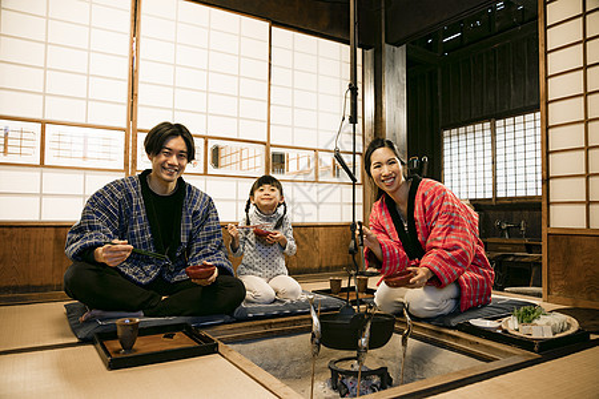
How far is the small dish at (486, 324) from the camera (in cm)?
216.2
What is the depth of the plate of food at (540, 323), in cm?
204.5
